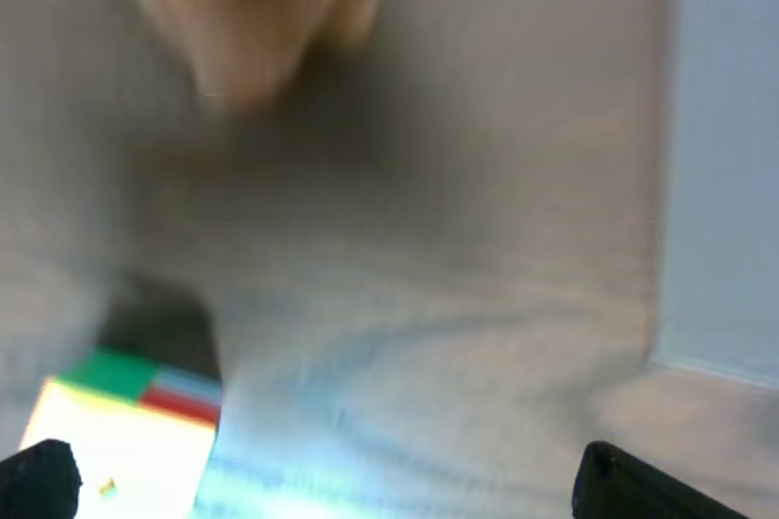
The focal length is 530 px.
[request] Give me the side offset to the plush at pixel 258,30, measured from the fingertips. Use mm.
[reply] 17 mm left
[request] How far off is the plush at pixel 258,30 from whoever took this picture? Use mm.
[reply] 161 mm
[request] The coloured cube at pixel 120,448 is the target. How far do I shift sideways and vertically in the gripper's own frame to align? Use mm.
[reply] 56 mm left, then 37 mm down
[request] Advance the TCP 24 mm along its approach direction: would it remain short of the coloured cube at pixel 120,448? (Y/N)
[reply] Y
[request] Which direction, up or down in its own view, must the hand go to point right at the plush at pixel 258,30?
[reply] up
